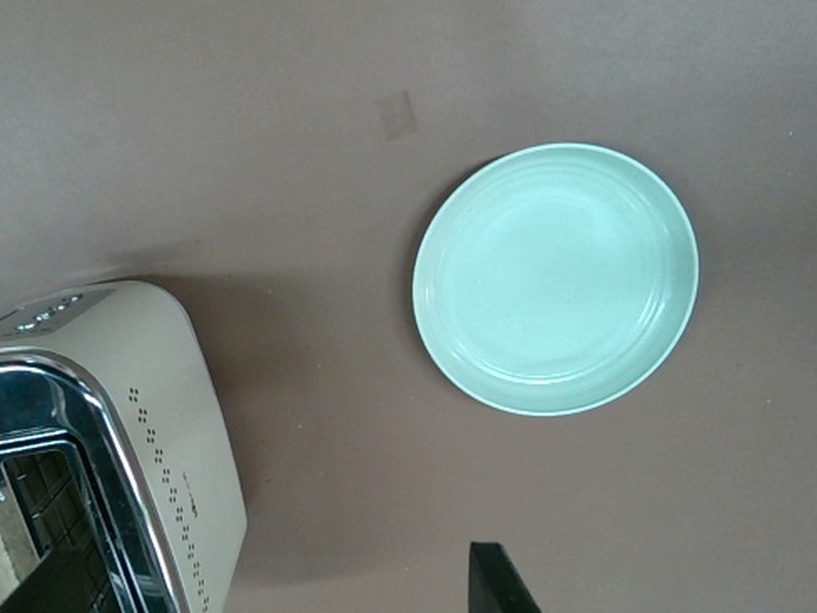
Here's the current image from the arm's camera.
Operator: Does the extended centerline of the gripper come within 0.05 meters of the toaster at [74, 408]? Answer in JSON.
Robot: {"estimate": false}
Operator: Fingertips to the mint-green plate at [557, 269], what's the distance in metres? Answer in JSON.
Robot: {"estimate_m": 0.370}
Operator: Quick check: fingertips to the toaster, along the approach axis, how far in metres? Answer in JSON.
Robot: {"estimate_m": 0.164}
